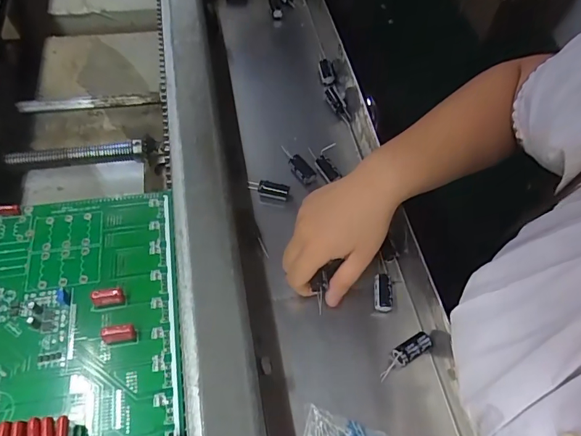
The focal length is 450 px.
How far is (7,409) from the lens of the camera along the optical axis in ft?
0.96

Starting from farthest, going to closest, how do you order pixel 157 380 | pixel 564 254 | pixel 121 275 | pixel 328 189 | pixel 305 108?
pixel 305 108, pixel 328 189, pixel 121 275, pixel 157 380, pixel 564 254

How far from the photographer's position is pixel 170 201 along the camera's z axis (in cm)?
38.8

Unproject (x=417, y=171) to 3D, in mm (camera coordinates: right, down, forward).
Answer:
(109, -40, 389)

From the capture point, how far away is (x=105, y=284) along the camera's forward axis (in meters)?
0.34

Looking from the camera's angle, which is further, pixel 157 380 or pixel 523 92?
pixel 523 92

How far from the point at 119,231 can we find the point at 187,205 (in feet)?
0.20

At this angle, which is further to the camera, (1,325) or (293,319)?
(293,319)

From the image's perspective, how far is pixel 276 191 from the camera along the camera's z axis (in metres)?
0.45

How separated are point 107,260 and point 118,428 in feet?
0.41

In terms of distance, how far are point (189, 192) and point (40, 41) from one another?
1.381ft

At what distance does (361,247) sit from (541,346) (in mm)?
162

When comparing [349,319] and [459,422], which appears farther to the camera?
[349,319]

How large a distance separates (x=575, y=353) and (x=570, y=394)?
0.069ft

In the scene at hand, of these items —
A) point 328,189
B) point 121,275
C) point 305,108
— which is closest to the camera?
point 121,275

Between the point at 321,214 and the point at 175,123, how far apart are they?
168 millimetres

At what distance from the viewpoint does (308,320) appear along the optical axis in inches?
16.14

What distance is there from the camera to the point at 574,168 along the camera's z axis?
25.9 centimetres

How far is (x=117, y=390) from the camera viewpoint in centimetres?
30.6

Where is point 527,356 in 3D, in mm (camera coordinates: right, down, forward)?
(131, 76, 249)

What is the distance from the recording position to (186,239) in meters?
0.36

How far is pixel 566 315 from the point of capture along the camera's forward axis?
241 mm

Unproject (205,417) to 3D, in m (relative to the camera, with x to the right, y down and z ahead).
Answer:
(-0.055, 0.129, 0.291)
